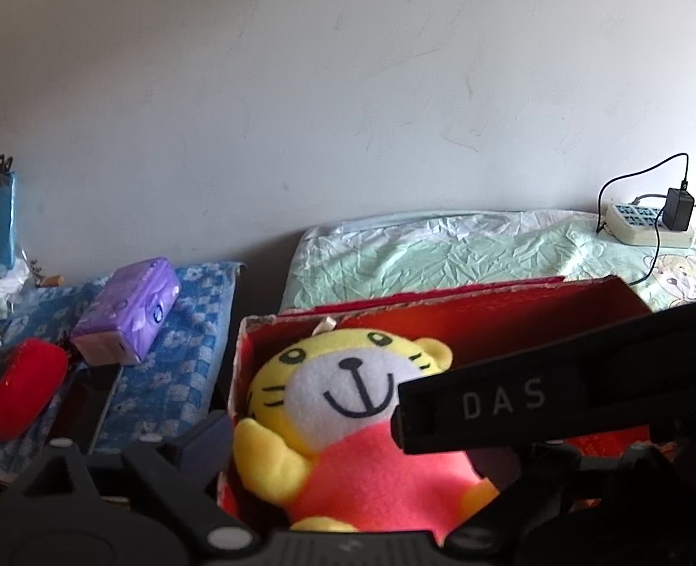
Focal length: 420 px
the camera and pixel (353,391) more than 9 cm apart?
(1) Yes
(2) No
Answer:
1
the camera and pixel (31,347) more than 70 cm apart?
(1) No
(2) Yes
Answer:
1
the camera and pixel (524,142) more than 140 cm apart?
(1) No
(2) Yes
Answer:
1
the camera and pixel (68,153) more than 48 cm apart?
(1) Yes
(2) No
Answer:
1
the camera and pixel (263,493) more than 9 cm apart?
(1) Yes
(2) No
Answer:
1
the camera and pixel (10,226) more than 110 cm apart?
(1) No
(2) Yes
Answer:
1
